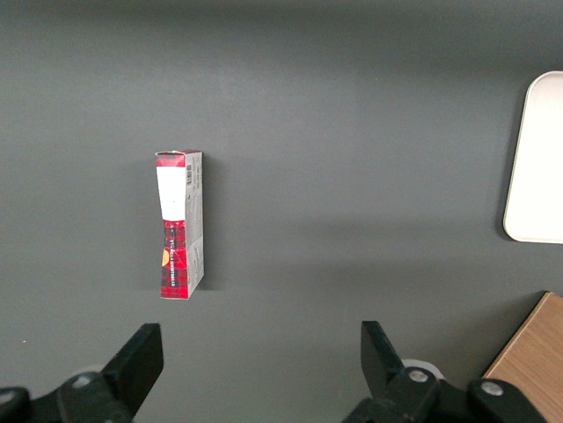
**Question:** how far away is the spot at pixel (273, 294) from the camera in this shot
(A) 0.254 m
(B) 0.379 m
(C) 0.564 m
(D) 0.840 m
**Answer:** (C) 0.564 m

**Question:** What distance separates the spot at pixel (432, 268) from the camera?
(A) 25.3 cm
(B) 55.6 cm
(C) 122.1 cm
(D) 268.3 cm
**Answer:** (B) 55.6 cm

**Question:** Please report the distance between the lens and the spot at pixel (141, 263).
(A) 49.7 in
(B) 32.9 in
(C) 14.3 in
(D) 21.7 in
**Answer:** (D) 21.7 in

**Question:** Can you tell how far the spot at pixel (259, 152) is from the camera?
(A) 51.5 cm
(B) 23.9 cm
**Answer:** (A) 51.5 cm

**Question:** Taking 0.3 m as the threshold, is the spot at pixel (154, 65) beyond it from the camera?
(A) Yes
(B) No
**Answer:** (A) Yes

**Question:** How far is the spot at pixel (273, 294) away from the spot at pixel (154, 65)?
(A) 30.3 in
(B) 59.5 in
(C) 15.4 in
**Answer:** (C) 15.4 in

